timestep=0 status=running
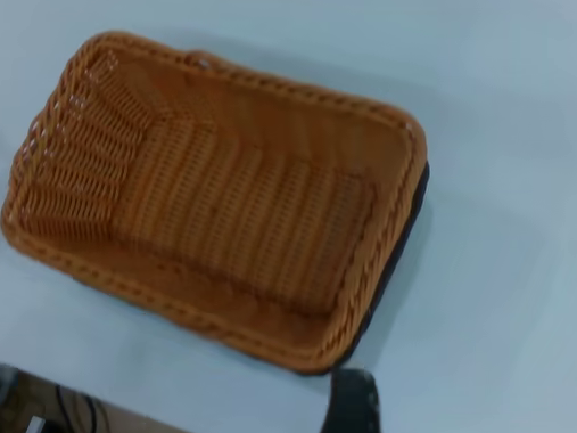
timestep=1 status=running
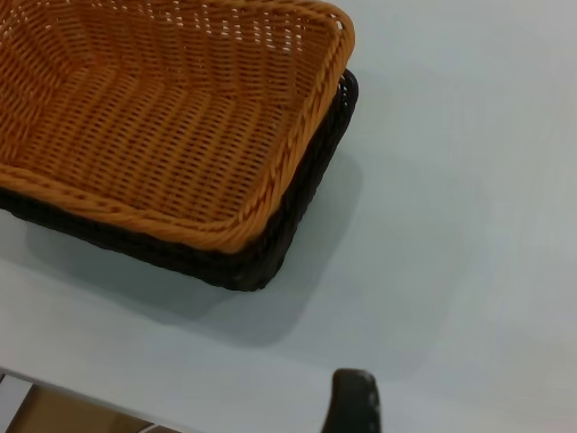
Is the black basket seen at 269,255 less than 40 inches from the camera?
Yes
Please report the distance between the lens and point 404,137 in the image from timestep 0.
18.6 inches
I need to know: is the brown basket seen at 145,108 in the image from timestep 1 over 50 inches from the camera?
No
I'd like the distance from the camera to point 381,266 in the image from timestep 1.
21.1 inches
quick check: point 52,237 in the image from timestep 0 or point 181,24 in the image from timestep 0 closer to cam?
Point 52,237 in the image from timestep 0
